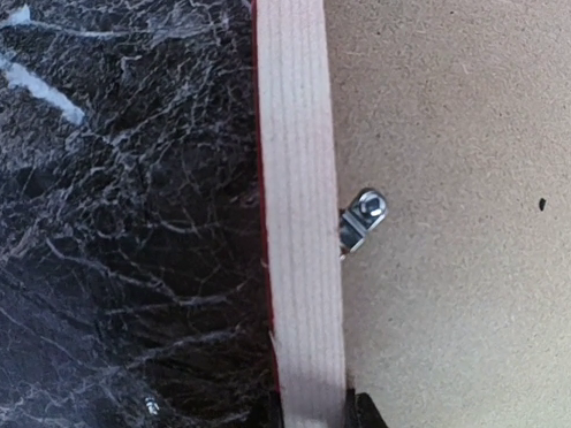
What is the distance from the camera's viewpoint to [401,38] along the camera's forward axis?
0.306 feet

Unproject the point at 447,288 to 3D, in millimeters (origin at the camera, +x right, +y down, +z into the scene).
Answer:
(43, 20, 99)

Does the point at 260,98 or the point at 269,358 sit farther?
the point at 269,358

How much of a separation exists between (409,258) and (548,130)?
2.36 inches

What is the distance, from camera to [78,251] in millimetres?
96

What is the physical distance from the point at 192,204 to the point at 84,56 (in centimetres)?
5.1

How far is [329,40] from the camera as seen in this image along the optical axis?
0.302ft

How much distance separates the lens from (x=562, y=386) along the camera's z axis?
0.11 meters

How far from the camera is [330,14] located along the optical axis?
0.300 ft

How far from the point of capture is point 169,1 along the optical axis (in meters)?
0.10

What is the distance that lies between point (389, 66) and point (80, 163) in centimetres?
8.5

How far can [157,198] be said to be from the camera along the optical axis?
3.87 inches

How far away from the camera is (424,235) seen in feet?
0.32

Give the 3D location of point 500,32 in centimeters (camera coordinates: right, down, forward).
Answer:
(6.3, -5.3, 9.5)

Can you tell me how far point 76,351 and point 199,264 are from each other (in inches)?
1.81

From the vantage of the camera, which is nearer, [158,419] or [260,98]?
[260,98]

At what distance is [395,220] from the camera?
9.7 centimetres

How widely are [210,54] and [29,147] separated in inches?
2.22

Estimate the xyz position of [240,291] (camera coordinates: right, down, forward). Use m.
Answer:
(-0.012, 0.020, 0.103)

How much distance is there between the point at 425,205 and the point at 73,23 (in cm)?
10.9

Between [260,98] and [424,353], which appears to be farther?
[424,353]
